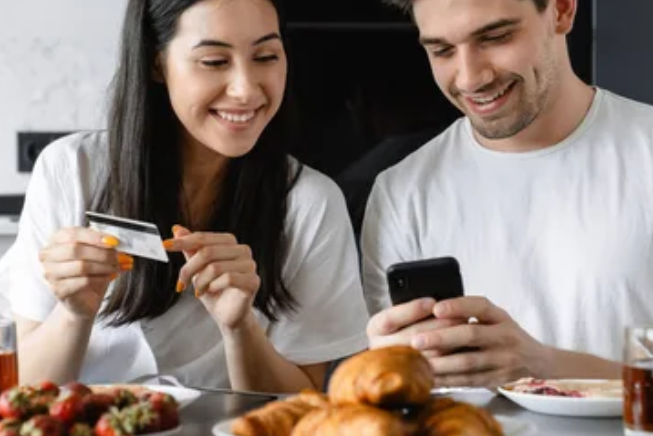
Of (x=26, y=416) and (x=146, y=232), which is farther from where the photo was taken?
(x=146, y=232)

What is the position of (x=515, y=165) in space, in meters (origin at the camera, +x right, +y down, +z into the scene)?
(0.31, -0.09, 2.19)

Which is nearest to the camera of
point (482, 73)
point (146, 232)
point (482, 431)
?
point (482, 431)

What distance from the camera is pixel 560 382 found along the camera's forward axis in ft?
4.92

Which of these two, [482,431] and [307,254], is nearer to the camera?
[482,431]

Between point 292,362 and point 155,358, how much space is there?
0.21 metres

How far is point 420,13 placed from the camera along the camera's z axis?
2.11 metres

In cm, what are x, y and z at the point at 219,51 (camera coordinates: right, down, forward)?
(-16, -25, 205)

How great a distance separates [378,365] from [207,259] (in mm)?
651

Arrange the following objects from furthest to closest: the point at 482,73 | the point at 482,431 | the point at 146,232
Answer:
the point at 482,73 > the point at 146,232 > the point at 482,431

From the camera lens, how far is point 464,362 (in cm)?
164

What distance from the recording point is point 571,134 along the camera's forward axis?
86.7 inches

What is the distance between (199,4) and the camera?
2.07 meters

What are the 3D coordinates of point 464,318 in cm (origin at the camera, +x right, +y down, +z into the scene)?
(16, 12, 157)

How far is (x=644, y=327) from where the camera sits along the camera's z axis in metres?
1.21

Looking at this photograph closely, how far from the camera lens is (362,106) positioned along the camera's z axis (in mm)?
2981

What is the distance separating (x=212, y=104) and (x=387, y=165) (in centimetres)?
96

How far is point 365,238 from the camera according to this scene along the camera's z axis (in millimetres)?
2256

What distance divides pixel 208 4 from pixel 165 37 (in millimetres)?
93

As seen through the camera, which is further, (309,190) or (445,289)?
(309,190)

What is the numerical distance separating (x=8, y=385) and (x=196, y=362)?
690mm

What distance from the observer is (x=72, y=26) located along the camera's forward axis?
371cm

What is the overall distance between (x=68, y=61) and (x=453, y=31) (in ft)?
6.20
